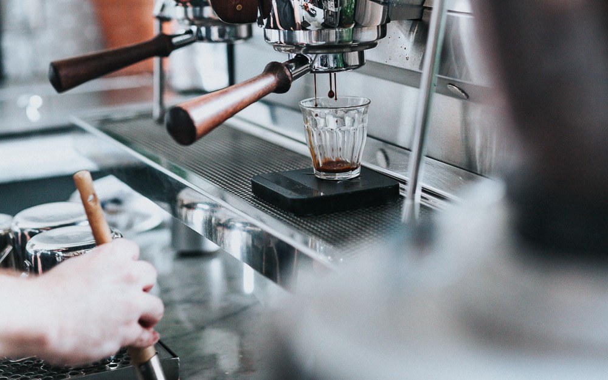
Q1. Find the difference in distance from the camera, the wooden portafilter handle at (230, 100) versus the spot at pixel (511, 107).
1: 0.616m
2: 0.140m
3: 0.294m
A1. 3

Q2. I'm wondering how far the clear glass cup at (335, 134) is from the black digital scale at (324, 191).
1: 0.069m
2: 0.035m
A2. 1

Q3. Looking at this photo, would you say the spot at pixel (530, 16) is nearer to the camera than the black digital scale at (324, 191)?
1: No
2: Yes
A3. 2

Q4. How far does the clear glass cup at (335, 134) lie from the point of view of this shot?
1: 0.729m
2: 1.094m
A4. 2

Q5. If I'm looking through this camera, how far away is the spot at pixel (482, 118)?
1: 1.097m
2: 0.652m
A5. 1

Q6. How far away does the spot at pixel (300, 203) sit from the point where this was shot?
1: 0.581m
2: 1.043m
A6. 2

